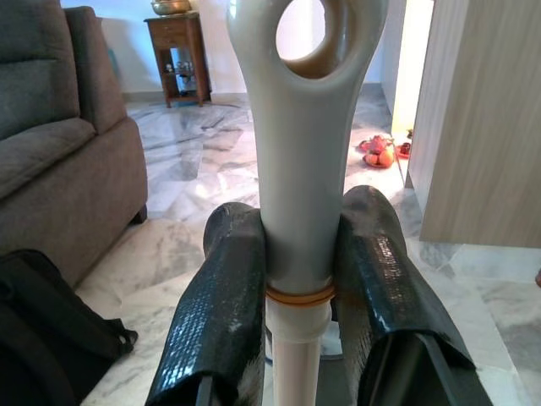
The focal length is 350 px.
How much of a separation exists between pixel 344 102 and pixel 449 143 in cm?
112.4

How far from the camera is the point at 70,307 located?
87.2cm

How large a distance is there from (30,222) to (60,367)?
0.37 meters

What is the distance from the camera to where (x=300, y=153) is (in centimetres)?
7.3

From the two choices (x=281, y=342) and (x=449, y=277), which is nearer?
(x=281, y=342)

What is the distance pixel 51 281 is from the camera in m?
0.88

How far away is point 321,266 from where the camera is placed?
90 mm

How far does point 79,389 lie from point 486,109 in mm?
1315

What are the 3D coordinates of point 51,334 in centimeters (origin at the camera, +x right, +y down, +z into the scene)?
(-52.8, 31.8, 82.0)

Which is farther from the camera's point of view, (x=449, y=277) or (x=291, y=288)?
(x=449, y=277)

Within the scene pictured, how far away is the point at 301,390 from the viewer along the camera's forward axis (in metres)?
0.13

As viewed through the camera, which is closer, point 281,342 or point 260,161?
point 260,161

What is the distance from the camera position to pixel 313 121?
6.9 cm

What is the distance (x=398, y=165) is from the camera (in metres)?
1.75

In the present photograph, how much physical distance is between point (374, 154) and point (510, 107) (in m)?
0.80

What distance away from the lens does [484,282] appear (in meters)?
1.08

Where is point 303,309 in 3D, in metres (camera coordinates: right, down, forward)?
(0.008, 0.031, 0.098)
